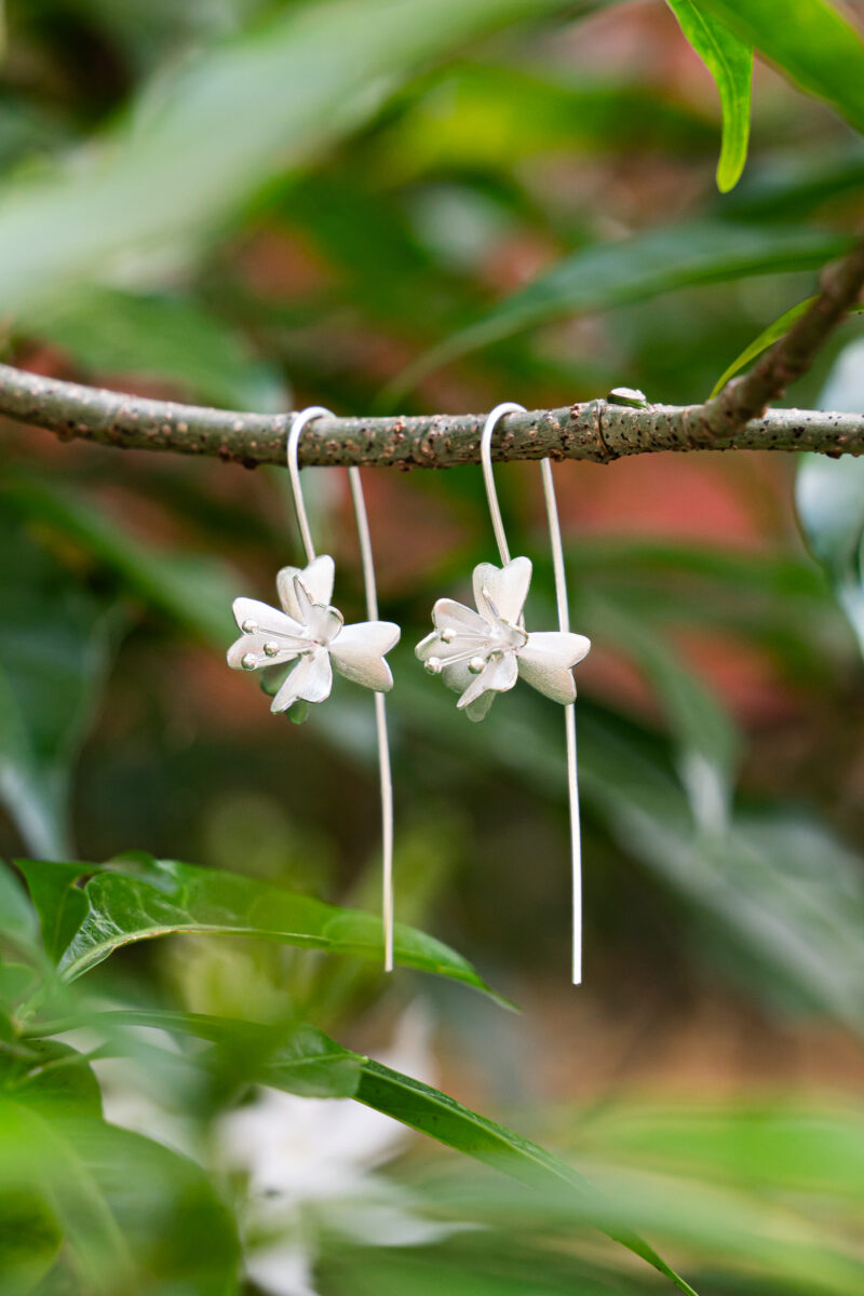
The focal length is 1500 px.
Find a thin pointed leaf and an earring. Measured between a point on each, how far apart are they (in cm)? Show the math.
Thin pointed leaf: at (206, 908), depth: about 13.9 cm
Earring: at (504, 635), depth: about 13.8 cm
Difference in the image plane: about 3.8 cm
Depth difference = 13.9 - 13.8 = 0.1 cm
Total distance = sqrt(difference in the image plane^2 + depth difference^2) = sqrt(3.8^2 + 0.1^2) = 3.8 cm
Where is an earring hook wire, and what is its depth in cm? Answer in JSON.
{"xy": [564, 629], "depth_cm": 13.8}
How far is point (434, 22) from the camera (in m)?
0.092
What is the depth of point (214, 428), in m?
0.140
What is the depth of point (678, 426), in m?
0.122
